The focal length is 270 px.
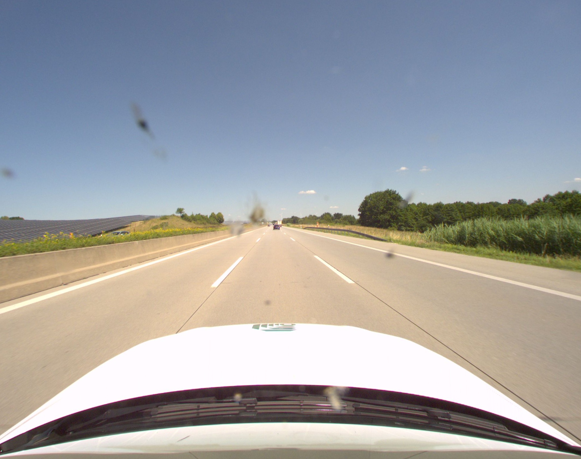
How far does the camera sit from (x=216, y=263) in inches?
415

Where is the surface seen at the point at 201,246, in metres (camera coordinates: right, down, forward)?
(-6.57, 1.19, 19.15)

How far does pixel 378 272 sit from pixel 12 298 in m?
9.06

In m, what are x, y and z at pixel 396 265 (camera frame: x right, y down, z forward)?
(3.62, 1.23, 9.59)

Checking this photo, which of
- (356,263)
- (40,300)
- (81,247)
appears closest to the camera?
(40,300)

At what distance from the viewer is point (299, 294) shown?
571cm

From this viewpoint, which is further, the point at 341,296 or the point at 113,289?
the point at 113,289

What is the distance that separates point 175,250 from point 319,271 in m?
10.0

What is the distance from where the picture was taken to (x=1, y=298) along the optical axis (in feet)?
16.9

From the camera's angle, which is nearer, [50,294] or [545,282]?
[50,294]

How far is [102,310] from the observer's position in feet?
15.3

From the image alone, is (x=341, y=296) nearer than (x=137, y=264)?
Yes

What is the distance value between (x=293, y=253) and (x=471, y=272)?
7.40 m

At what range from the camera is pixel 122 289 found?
20.5 feet

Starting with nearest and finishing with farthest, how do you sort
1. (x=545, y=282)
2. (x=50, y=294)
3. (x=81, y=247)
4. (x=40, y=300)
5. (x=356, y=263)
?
(x=40, y=300), (x=50, y=294), (x=545, y=282), (x=81, y=247), (x=356, y=263)

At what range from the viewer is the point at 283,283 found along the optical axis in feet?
22.5

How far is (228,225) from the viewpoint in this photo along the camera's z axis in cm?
3929

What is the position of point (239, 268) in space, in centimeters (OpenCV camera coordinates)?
(-183, 134, 918)

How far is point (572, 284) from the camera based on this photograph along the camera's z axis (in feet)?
22.3

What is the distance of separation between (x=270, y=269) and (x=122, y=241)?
6.21 metres

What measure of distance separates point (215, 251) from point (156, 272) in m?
6.35

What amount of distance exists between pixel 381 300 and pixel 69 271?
8152 millimetres

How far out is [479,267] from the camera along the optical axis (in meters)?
9.18
